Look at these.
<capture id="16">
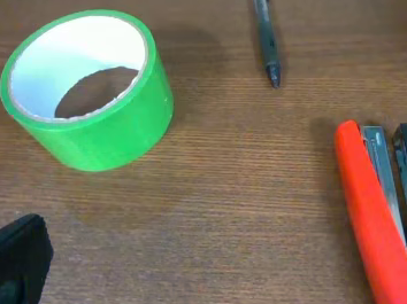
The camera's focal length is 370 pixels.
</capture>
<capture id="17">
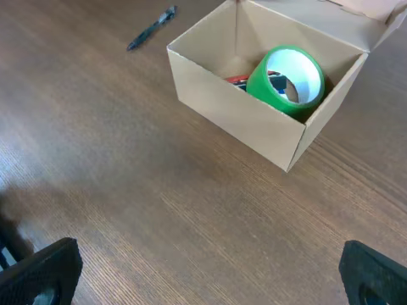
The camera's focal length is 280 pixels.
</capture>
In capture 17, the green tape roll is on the right.
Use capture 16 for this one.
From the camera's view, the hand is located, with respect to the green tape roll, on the right.
